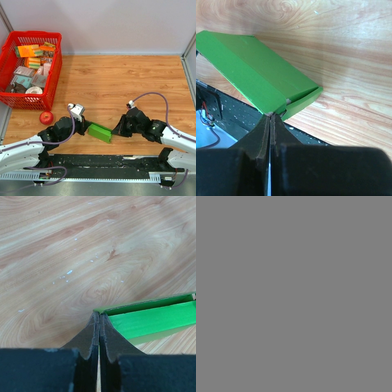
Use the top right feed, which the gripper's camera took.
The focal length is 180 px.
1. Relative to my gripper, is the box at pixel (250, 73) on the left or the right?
left
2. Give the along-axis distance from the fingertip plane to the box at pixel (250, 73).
4.2 centimeters
